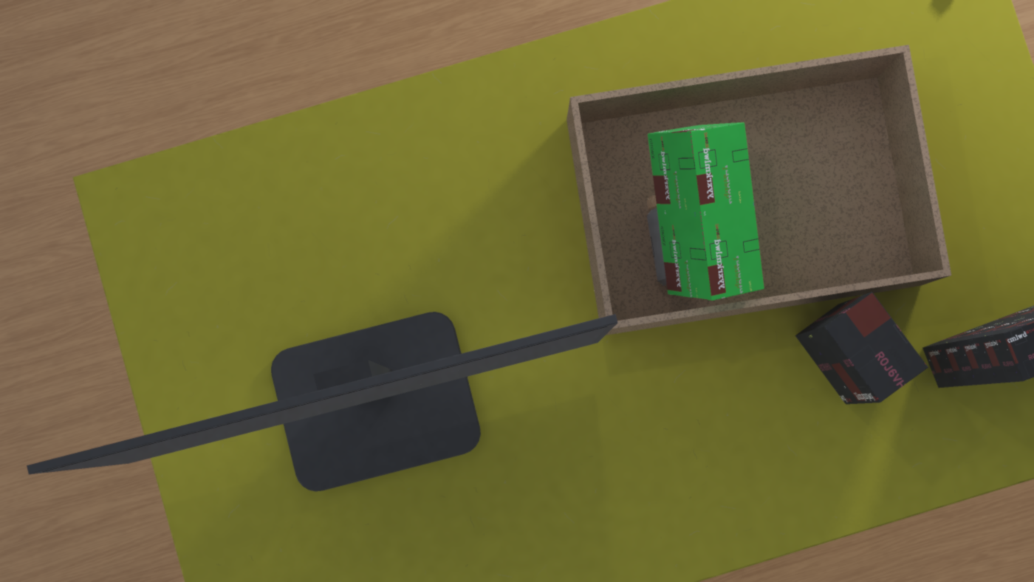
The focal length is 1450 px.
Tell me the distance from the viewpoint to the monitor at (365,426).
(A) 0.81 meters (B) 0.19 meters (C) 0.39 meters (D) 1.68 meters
D

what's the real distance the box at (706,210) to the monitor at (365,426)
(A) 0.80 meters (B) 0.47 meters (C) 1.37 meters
B

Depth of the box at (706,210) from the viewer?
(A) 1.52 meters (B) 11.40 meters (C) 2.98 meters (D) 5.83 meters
A

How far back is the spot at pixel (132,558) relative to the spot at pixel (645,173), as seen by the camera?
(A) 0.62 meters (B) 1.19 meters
A

